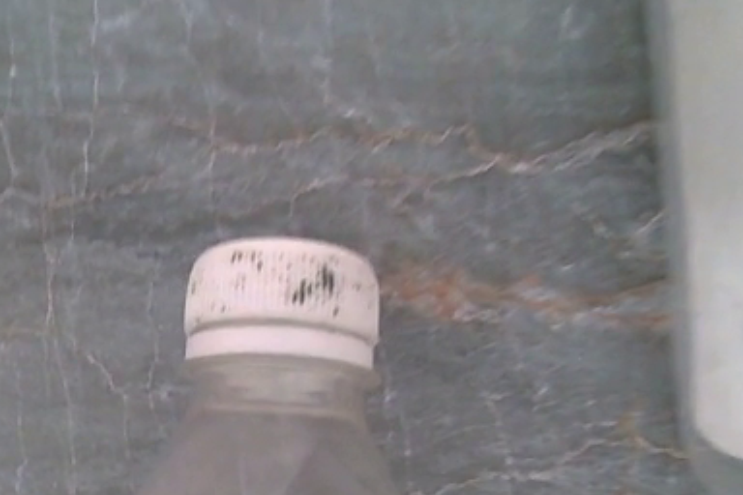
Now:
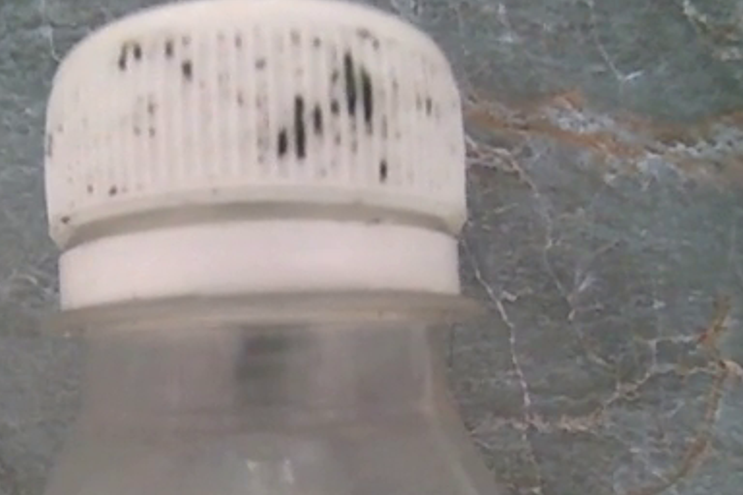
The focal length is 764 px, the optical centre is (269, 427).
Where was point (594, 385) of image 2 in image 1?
[552, 452]
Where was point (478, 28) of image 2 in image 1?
[472, 241]
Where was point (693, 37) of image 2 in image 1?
[603, 246]
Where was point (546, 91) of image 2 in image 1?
[515, 277]
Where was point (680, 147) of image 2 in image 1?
[598, 309]
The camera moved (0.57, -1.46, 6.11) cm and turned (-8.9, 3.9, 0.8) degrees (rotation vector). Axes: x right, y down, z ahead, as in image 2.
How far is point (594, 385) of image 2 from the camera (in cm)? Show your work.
Match in image 1: (552, 452)
Lens distortion: small
Corrected for the turn = (552, 452) rotated by (8.9, -3.9, -0.8) degrees = (495, 330)
Disparity in x = 495 - 594 = -99 px
Pixels from centre = 495 - 269 = 226 px
Depth = (focal length × move right - pixels from centre × move ahead) / disparity = (764 × 0.57 - 226 × 6.11) / (-99) = (435.48 - 1380.86) / (-99) = -945.38 / (-99) = 9.5 cm
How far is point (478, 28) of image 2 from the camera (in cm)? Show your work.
Match in image 1: (472, 241)
Lens distortion: small
Corrected for the turn = (472, 241) rotated by (8.9, -3.9, -0.8) degrees = (423, 111)
Disparity in y = 111 - 28 = 83 px
Pixels from centre = 111 - 427 = -316 px
Depth = (focal length × move down - pixels from centre × move ahead) / disparity = (764 × (-1.46) - (-316) × 6.11) / 83 = (-1115.44 - (-1930.76)) / 83 = 815.32 / 83 = 9.8 cm
